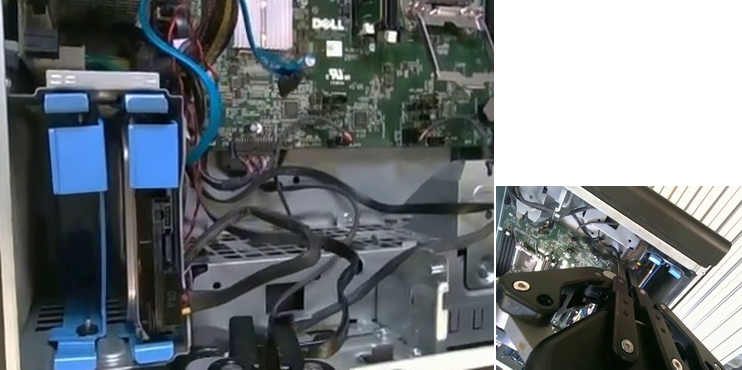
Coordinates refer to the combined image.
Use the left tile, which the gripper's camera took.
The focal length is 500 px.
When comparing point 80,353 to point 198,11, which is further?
point 198,11

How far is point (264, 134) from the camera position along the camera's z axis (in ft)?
1.178

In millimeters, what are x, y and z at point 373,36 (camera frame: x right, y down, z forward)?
(95, -112, 379)

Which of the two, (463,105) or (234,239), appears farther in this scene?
(463,105)

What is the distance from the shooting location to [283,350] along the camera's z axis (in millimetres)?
135

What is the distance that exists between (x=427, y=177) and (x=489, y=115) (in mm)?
73

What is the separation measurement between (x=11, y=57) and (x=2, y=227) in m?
0.067

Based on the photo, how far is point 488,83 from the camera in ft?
1.400

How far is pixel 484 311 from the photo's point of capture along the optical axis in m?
0.334

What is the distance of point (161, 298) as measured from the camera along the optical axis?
8.30 inches

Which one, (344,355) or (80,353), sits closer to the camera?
(80,353)

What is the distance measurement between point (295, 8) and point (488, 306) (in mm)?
245

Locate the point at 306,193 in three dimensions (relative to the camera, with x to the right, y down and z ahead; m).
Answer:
(0.045, 0.007, 0.387)

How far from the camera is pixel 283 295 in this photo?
0.281 metres

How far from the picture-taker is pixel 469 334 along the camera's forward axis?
332mm

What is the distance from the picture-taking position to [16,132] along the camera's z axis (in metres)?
0.187

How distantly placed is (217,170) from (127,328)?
0.158 meters
